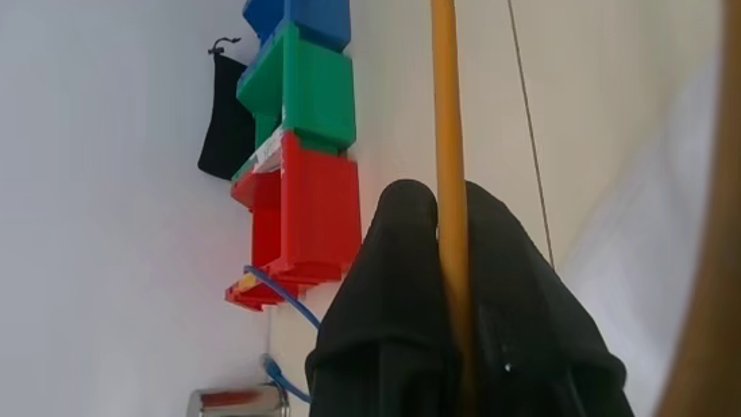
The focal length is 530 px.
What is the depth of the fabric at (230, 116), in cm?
65.9
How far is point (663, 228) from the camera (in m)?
0.223
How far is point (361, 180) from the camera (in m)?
0.518
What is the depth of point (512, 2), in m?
0.375
